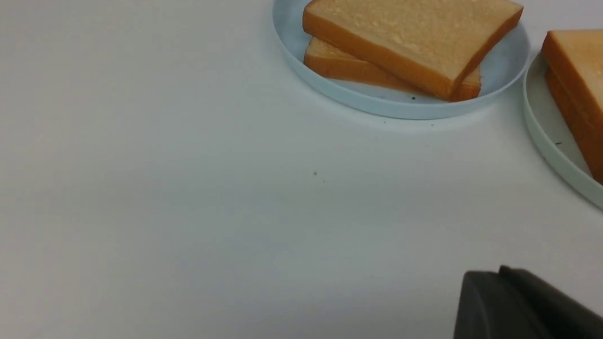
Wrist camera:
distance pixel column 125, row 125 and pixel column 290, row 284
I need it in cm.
Around 14.1 centimeters

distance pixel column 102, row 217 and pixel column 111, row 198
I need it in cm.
Around 1.3 centimeters

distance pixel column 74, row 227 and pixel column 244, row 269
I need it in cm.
Around 8.8 centimeters

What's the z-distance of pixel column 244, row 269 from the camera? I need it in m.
Around 0.246 meters

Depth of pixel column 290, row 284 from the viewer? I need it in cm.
Around 24.2 centimeters

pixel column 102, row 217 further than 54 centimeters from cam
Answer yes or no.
No

